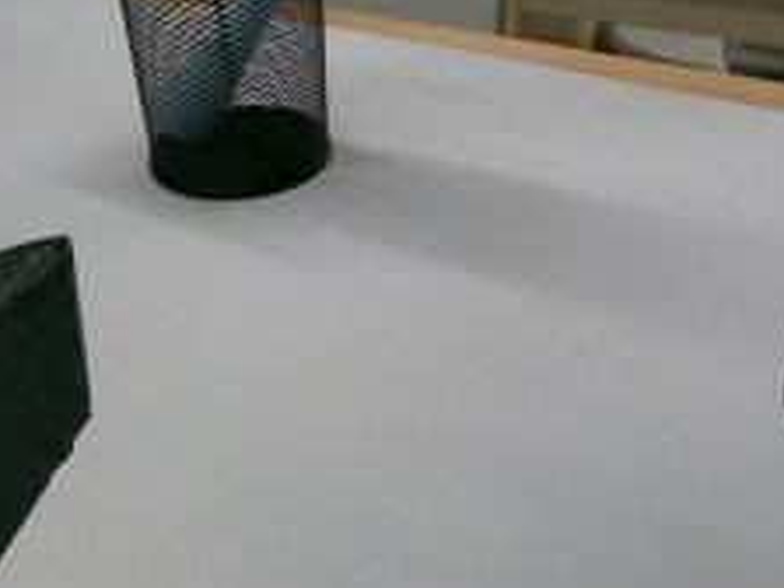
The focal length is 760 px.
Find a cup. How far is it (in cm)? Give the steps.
Position in the image: (222, 1)
Opposite edges: (134, 60), (323, 53)
Span in the image = sqrt((323 - 134)^2 + (60 - 53)^2) = 189 px
Actual span ≈ 7.5 cm
Depth = focal length * actual span / span in the image = 760 * 7.5 / 189 = 30.2 cm
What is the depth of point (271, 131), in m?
0.31
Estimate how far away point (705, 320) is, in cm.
24.1
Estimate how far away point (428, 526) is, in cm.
18.0
